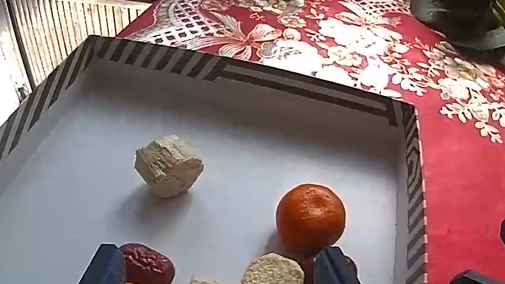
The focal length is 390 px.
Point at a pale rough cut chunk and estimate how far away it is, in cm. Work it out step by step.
Position in the image: (167, 165)
Opposite edges: (152, 141), (186, 190)
Apparent span = √((186 - 152)² + (190 - 141)²) = 60 px
Physical span ≈ 3.1 cm
Depth = focal length × physical span / apparent span = 390 × 3.1 / 60 = 20.1 cm
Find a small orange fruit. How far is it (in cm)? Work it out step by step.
Position in the image: (310, 212)
Opposite edges: (275, 219), (345, 219)
Apparent span = 345 - 275 = 70 px
Physical span ≈ 3.3 cm
Depth = focal length × physical span / apparent span = 390 × 3.3 / 70 = 18.4 cm
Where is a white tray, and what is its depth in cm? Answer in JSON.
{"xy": [79, 191], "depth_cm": 21.0}
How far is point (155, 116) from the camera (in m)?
0.250
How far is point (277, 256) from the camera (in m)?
0.172
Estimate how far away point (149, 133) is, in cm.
24.0
